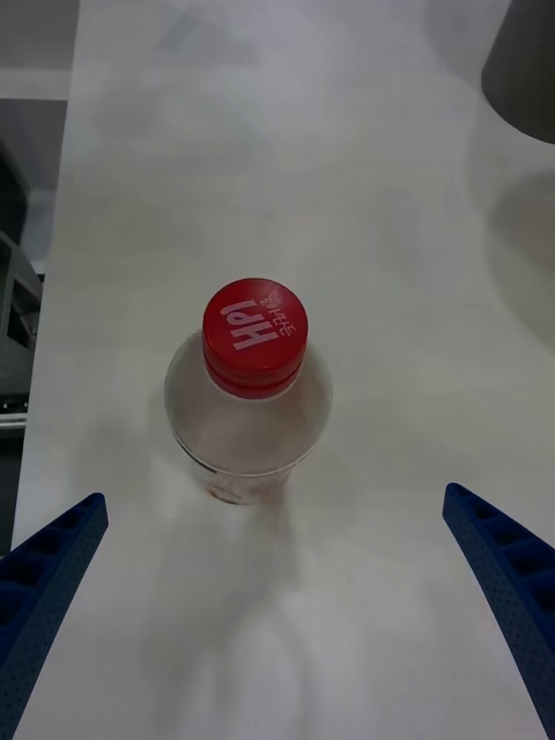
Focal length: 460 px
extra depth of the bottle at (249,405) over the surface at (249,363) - 0.029 metres.
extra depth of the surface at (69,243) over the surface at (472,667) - 0.075 metres.
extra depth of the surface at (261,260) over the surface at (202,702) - 0.113 metres.
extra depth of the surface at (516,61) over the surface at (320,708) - 0.158 metres.
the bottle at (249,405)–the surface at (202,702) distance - 0.222 metres.
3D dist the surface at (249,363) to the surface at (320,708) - 0.258 metres.
